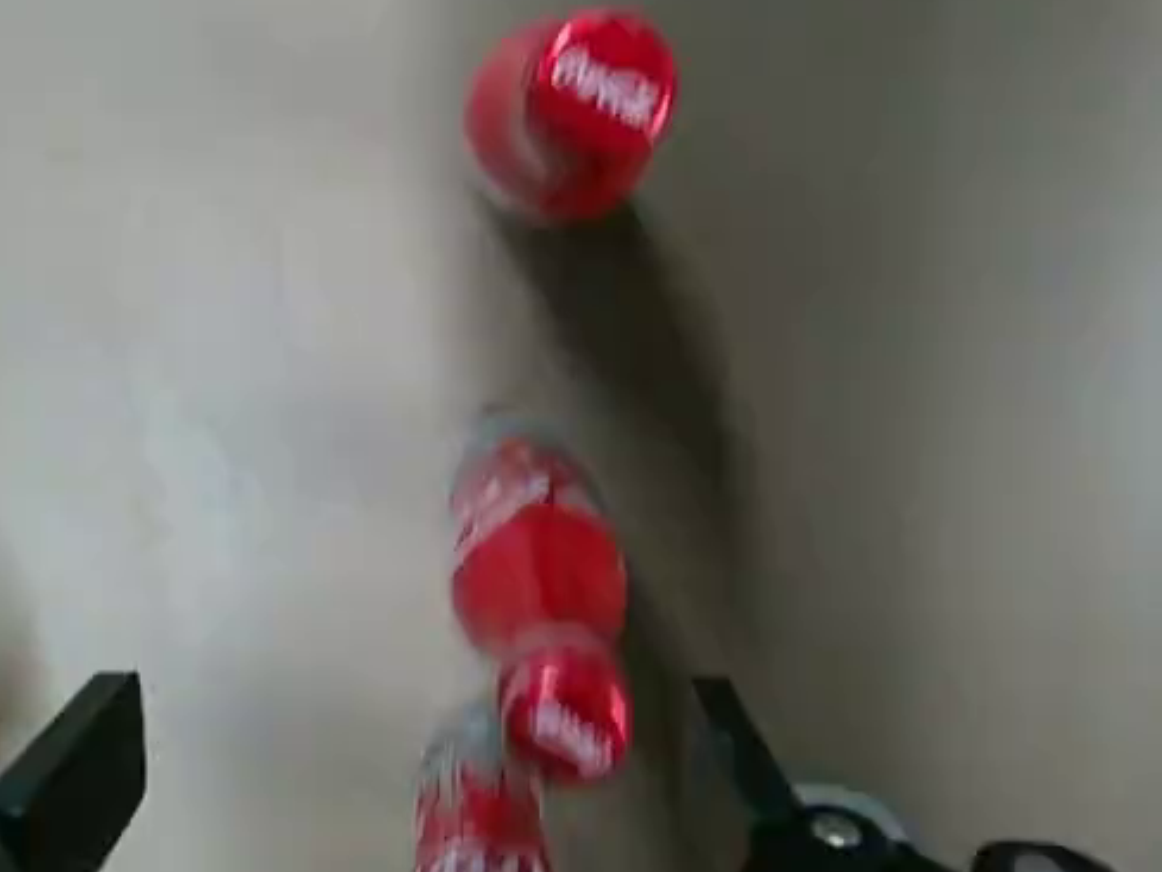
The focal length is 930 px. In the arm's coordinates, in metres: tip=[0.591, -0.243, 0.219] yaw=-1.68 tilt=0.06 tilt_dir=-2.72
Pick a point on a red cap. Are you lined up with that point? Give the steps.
Red cap: at (602, 77)
Going straight down, the gripper lands at: (440, 422)
Offset right in the image ~ 0.035 m
Offset up in the image ~ 0.105 m
Image right, in the arm's axes = (cos(yaw), sin(yaw)) = (cos(-1.68), sin(-1.68)) = (-0.109, -0.994)
Image up, in the arm's axes = (-sin(yaw), cos(yaw)) = (0.994, -0.109)
Move = offset right * image right + offset up * image up = 0.035 * (-0.109, -0.994) + 0.105 * (0.994, -0.109) = (0.101, -0.046) m
New position = tip + move = (0.591, -0.243) + (0.101, -0.046) = (0.692, -0.289) m
Length of the move = sqrt(0.101**2 + (-0.046)**2) = 0.111 m
Lined up (within 0.02 m)? 0.111 >= 0.02, so no
